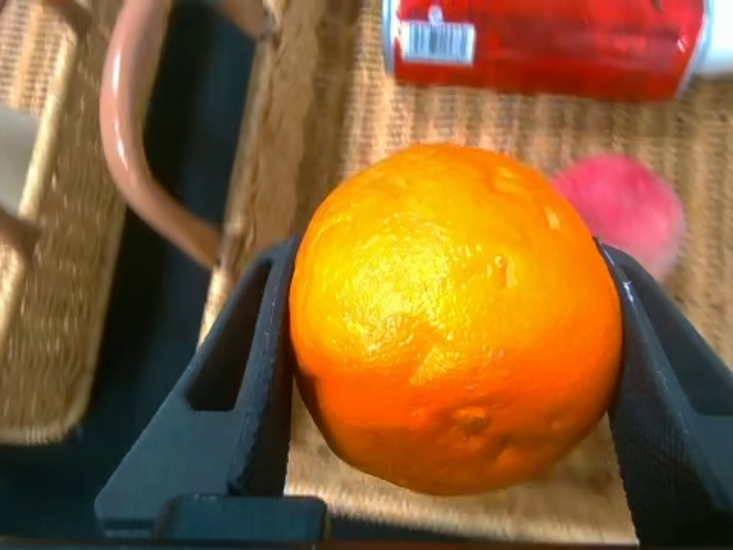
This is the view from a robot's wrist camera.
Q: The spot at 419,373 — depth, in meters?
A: 0.076
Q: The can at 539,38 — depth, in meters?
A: 0.229
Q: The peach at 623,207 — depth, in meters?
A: 0.194
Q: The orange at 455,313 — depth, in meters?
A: 0.075
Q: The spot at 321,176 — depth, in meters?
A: 0.288
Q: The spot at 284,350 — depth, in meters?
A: 0.095
